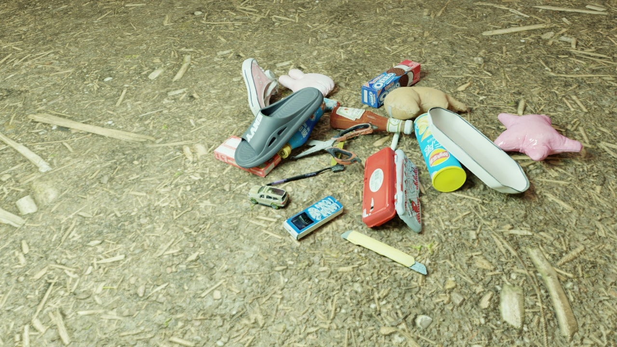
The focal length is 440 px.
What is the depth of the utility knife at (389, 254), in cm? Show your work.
Edges: (344, 232), (426, 268)
True size parallel to the image plane ≈ 17.1 cm
Apparent size = √((426 − 344)² + (268 − 232)²) = 90 px
Distance = focal length × true size / apparent size = 440 × 17.1 / 90 = 83.6 cm
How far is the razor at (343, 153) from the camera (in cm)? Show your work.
Edges: (346, 129), (346, 165)
True size parallel to the image plane ≈ 8.8 cm
Apparent size = 165 − 129 = 36 px
Distance = focal length × true size / apparent size = 440 × 8.8 / 36 = 107.6 cm
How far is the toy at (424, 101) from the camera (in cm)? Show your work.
Edges: (387, 114), (464, 103)
True size parallel to the image plane ≈ 20.3 cm
Apparent size = √((464 − 387)² + (114 − 103)²) = 78 px
Distance = focal length × true size / apparent size = 440 × 20.3 / 78 = 114.5 cm
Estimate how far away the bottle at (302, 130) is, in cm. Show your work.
Edges: (325, 109), (281, 158)
True size parallel to the image plane ≈ 16.3 cm
Apparent size = √((325 − 281)² + (158 − 109)²) = 66 px
Distance = focal length × true size / apparent size = 440 × 16.3 / 66 = 108.7 cm
